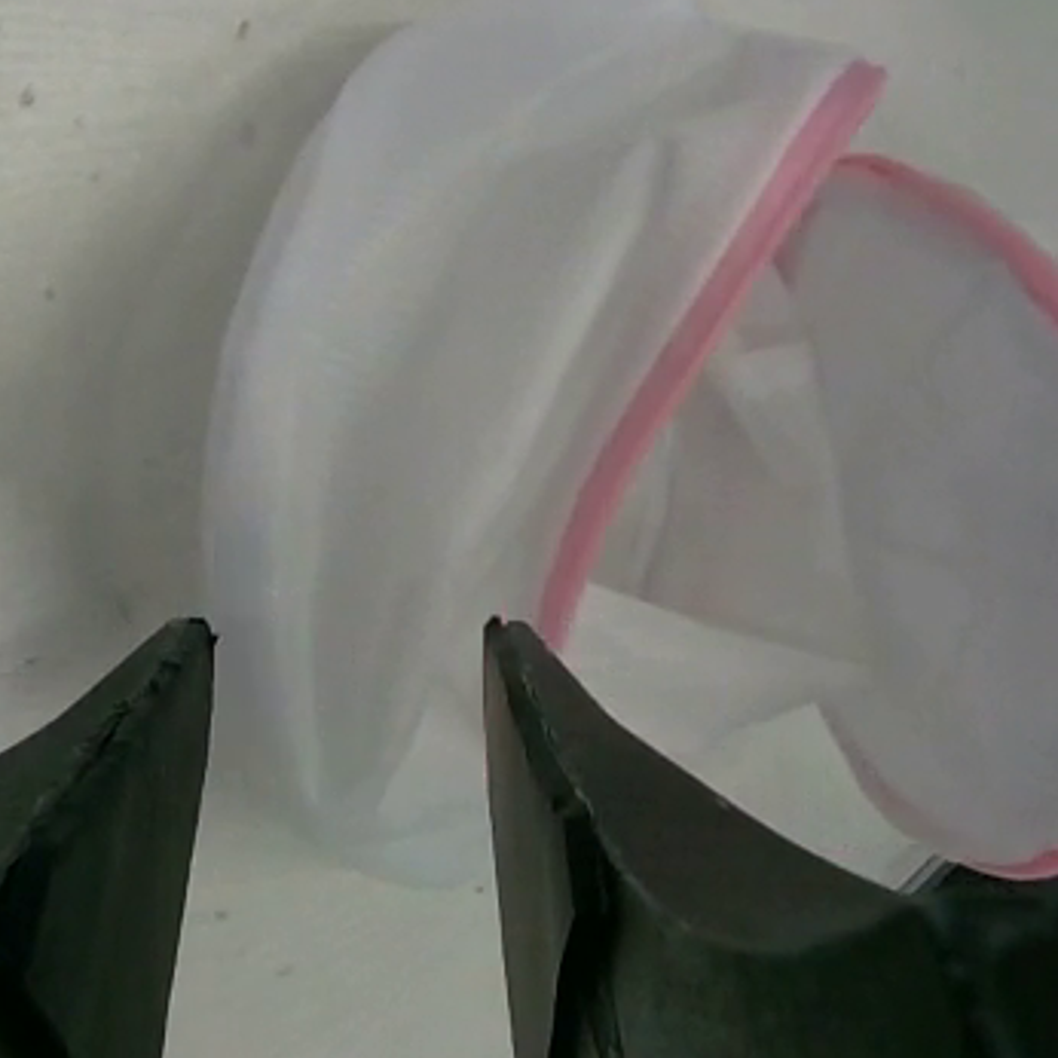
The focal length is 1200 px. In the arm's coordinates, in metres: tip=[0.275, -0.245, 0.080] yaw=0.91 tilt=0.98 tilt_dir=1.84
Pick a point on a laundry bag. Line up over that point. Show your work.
Laundry bag: pixel (631, 368)
Spot straight below the gripper: (88, 545)
Gap right in the picture ≈ 0.053 m
Gap up in the picture ≈ 0.031 m
Picture right, in the arm's axes = (cos(yaw), sin(yaw)) = (cos(0.91), sin(0.91)) = (0.614, 0.790)
Picture up, in the arm's axes = (-sin(yaw), cos(yaw)) = (-0.790, 0.614)
Move = gap right * picture right + gap up * picture up = 0.053 * (0.614, 0.790) + 0.031 * (-0.790, 0.614) = (0.008, 0.061) m
New position = tip + move = (0.275, -0.245) + (0.008, 0.061) = (0.283, -0.184) m
Distance to move = sqrt(0.008^2 + 0.061^2) = 0.062 m
Already lined up (within 0.02 m)? 0.062 >= 0.02, so no
